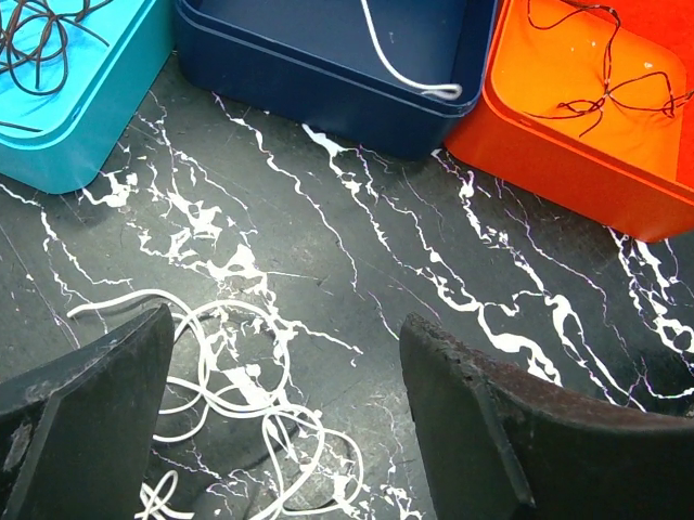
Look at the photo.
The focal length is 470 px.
- To line the gripper up with the shallow orange plastic tray at 618,176 along the image's horizontal axis, should it move left or right?
- right
- For the shallow orange plastic tray at 618,176 to end up at the dark navy plastic tray at 280,53, does it shift right or left?
- left
- In the picture, does the path from the dark navy plastic tray at 280,53 to the shallow orange plastic tray at 618,176 go down or up?
- down
- Is the gripper's fingertip position past the dark navy plastic tray at 280,53 after moving 90 mm forward?
- no
- Does moving the gripper forward 90 mm result in the fingertips stopping short of the shallow orange plastic tray at 618,176?
- yes
